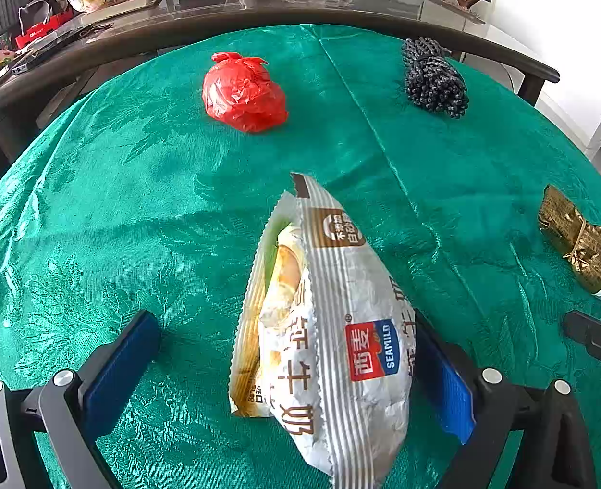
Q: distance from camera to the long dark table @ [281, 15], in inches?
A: 11.9 in
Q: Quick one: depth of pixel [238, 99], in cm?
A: 15.7 cm
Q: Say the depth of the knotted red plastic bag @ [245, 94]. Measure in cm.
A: 15.8 cm
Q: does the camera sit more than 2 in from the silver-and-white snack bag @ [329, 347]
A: Yes
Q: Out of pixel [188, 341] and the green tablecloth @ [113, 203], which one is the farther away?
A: The green tablecloth @ [113, 203]
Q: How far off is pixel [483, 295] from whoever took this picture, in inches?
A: 4.8 in
